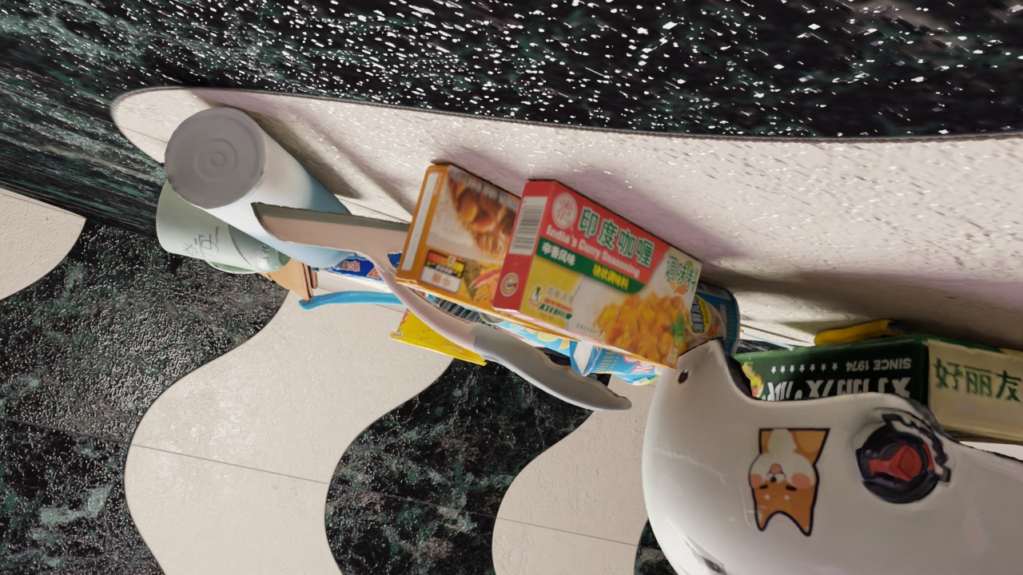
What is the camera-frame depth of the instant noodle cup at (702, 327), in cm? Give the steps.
Edges: (573, 367), (738, 309)
Real size parallel to the image plane ≈ 13.5 cm
Size in the image = √((738 − 573)² + (367 − 309)²) = 175 px
Focal length ≈ 730 px
Distance = focal length × real size / size in the image = 730 × 13.5 / 175 = 56.3 cm
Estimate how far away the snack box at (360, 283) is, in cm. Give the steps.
Edges: (320, 282), (386, 284)
Real size parallel to the image plane ≈ 8.9 cm
Size in the image = √((386 − 320)² + (284 − 282)²) = 66 px
Distance = focal length × real size / size in the image = 730 × 8.9 / 66 = 98.4 cm
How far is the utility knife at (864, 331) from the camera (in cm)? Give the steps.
Edges: (814, 339), (911, 327)
Real size parallel to the image plane ≈ 7.8 cm
Size in the image = √((911 − 814)² + (339 − 327)²) = 98 px
Distance = focal length × real size / size in the image = 730 × 7.8 / 98 = 58.1 cm
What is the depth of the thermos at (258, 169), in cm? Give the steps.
Edges: (165, 152), (351, 253)
Real size parallel to the image plane ≈ 15.6 cm
Size in the image = √((351 − 165)² + (253 − 152)²) = 212 px
Distance = focal length × real size / size in the image = 730 × 15.6 / 212 = 53.7 cm
